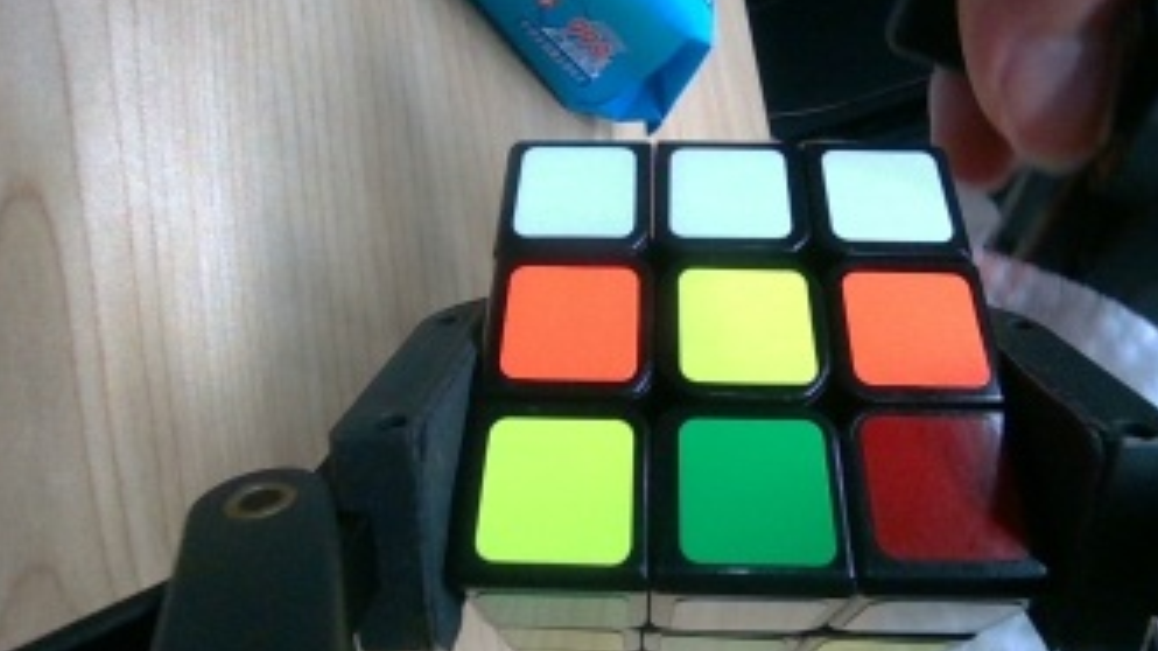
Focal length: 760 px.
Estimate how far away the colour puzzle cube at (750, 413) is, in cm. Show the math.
Physical span ≈ 5.8 cm
Opposite edges: (470, 413), (1002, 413)
Apparent span = 1002 − 470 = 532 px
Distance from the camera = focal length × physical span ÷ apparent span = 760 × 5.8 ÷ 532 = 8.3 cm
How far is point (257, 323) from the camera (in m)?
0.15
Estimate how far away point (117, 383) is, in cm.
12.6
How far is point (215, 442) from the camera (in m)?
0.14
